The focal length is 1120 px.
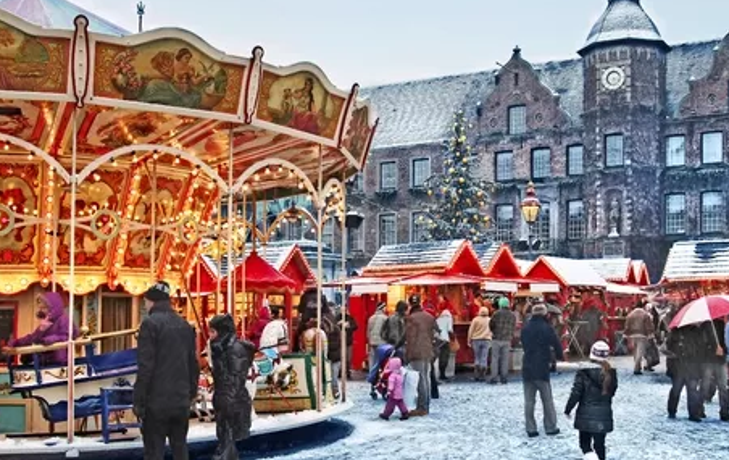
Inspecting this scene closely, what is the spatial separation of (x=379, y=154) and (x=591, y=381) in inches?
1828

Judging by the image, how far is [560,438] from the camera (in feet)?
46.1

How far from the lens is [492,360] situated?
77.1ft

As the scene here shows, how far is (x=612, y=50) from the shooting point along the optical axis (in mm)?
49980

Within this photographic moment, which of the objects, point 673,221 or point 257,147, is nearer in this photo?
point 257,147

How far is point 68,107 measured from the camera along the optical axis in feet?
43.3

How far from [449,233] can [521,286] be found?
18960 millimetres

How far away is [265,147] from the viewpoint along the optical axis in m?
16.6

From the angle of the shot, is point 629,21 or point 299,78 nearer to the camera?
point 299,78

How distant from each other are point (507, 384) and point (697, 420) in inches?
281

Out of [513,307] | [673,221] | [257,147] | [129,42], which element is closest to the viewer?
[129,42]

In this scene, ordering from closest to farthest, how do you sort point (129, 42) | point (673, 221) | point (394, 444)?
point (129, 42) → point (394, 444) → point (673, 221)

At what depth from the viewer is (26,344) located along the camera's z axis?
12730 mm

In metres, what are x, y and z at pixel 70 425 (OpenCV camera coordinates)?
(-3.08, 2.04, 11.66)

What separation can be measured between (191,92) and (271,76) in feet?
3.65

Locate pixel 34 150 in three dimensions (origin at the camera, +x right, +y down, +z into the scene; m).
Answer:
(-3.49, -0.84, 11.80)

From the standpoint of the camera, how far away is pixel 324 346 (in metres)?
16.0

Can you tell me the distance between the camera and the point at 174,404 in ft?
29.9

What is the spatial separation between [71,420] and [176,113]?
138 inches

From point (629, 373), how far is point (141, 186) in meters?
15.1

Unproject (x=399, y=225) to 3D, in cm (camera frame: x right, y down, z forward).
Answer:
(174, -24, 5667)

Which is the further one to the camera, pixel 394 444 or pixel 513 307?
pixel 513 307

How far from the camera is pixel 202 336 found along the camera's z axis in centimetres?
1895
